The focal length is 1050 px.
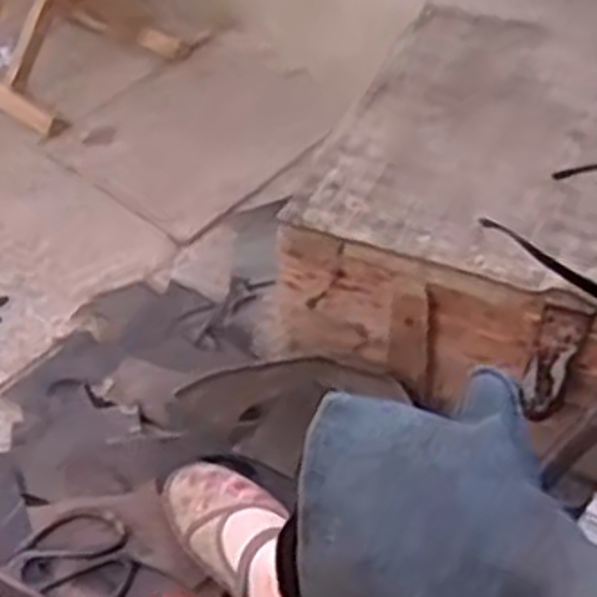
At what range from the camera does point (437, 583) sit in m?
0.43

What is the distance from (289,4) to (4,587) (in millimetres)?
981

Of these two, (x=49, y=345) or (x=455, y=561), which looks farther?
(x=49, y=345)

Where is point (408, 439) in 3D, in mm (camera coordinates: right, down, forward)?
(48, 62, 465)

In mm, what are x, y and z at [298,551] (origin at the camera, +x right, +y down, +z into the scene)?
(0, 118, 485)

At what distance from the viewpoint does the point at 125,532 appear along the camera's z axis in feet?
3.11

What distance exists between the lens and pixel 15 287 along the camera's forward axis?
1215 millimetres

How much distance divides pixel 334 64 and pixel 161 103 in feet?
0.82

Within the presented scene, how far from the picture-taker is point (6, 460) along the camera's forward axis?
3.362ft

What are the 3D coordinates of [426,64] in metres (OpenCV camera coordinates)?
(0.122, -0.227, 1.059)

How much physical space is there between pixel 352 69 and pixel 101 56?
14.33 inches

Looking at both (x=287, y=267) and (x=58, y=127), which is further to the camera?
(x=58, y=127)

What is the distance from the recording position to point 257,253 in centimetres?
122.2

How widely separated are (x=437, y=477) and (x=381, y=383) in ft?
1.78

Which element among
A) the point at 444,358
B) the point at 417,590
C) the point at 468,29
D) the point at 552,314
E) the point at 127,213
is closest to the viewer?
the point at 417,590

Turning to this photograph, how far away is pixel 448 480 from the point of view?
45.6 cm

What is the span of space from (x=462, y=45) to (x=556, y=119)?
0.433 ft

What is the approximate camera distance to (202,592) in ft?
2.98

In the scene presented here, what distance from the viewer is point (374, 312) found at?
0.98 meters

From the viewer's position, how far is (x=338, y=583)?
465 millimetres

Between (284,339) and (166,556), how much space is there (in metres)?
0.27

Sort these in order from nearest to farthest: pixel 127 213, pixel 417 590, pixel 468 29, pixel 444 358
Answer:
1. pixel 417 590
2. pixel 444 358
3. pixel 468 29
4. pixel 127 213

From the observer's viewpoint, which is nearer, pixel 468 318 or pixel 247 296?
pixel 468 318
